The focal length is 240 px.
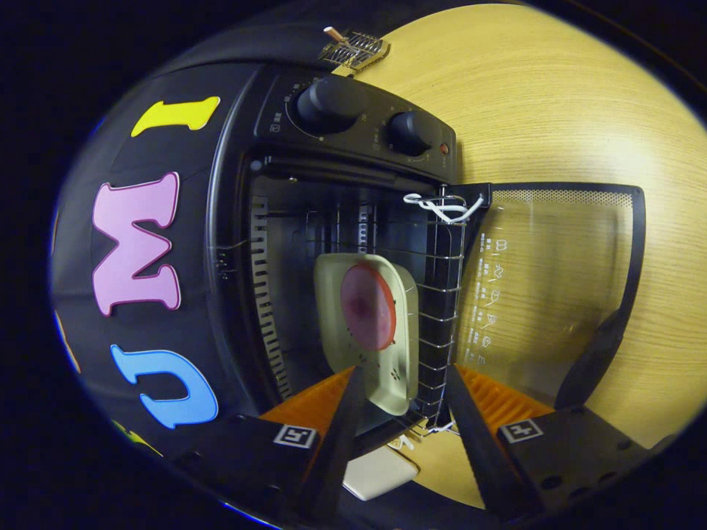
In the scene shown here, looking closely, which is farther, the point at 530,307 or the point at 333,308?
the point at 333,308

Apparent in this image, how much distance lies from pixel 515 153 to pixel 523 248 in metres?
0.096

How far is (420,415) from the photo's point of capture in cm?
20.0

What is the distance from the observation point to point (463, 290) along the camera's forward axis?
0.682 feet

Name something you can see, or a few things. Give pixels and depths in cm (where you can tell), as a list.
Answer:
- wire rack [441, 324]
- table [585, 110]
- wooden handle [333, 34]
- cream plate [401, 353]: 16.6 cm
- black toaster oven [364, 125]: 11.7 cm
- white cord [442, 212]

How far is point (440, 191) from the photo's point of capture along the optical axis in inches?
6.66

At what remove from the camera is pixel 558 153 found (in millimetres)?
118

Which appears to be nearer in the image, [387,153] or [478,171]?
[387,153]

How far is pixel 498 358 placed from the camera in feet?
0.584

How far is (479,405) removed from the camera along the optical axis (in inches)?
3.16

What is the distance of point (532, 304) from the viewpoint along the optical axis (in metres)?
0.153

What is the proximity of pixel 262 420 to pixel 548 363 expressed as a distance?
0.214 m

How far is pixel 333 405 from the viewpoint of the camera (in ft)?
0.320

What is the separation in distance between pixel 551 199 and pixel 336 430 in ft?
0.711

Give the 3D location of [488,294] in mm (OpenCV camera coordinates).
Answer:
(118, 30, 187)

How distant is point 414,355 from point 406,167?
150mm

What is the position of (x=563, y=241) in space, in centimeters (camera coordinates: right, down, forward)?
(15.4, -2.3, 13.0)
